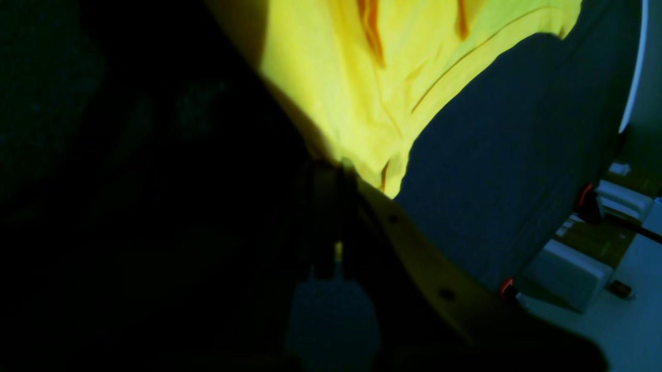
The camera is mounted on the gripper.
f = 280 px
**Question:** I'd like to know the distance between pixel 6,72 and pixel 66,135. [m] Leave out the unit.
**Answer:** 0.020

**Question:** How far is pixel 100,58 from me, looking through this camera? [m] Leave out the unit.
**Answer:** 0.080

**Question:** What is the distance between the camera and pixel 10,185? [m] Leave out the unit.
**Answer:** 0.081

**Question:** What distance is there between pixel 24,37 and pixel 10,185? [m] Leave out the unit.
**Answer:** 0.042

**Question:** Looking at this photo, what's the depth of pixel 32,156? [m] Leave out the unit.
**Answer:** 0.081

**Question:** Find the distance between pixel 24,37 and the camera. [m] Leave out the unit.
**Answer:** 0.069

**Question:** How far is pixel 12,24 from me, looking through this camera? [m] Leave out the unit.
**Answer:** 0.067

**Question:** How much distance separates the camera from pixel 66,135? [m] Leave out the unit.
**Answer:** 0.084

